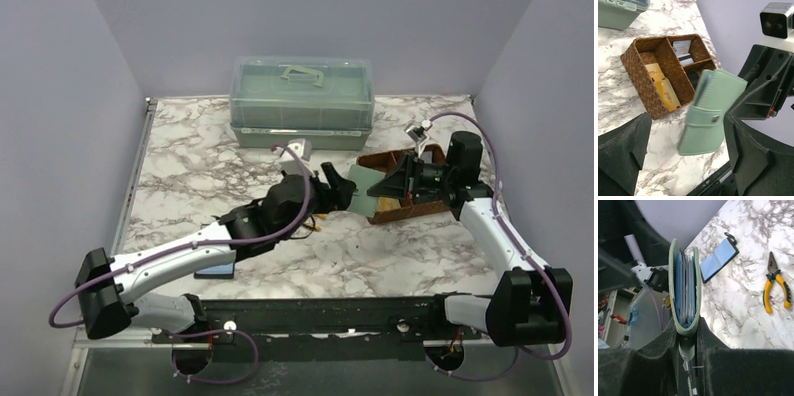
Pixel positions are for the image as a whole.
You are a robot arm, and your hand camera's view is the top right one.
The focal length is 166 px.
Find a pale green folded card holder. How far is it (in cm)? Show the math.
Pixel: (708, 116)
Opposite edges: (692, 155), (727, 71)
Span in pixels = √((727 - 692)² + (155 - 71)²) = 91 px
Real span ≈ 10.3 cm
Distance from the camera = focal length × real span / span in pixels = 166 × 10.3 / 91 = 18.8 cm
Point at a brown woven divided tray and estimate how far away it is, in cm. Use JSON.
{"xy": [644, 84], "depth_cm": 38.4}
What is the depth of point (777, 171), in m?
0.06
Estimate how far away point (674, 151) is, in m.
0.43
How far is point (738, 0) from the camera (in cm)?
67.1
